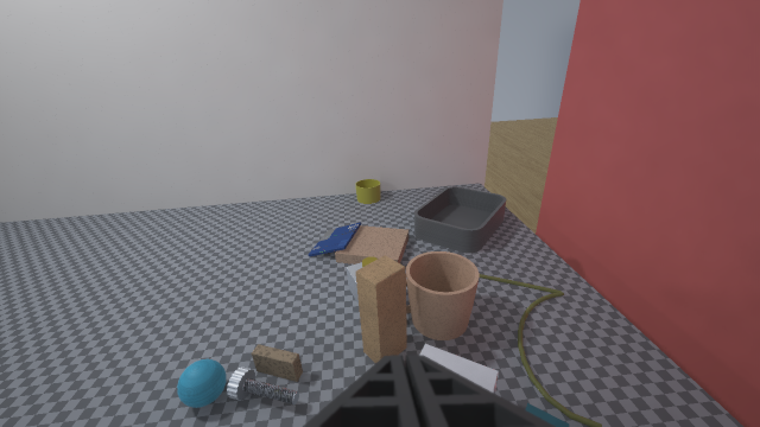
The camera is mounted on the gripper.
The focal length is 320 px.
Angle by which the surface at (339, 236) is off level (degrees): 19
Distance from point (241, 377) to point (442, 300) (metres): 0.216
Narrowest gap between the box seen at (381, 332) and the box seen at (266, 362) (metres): 0.069
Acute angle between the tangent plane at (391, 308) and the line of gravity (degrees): 0
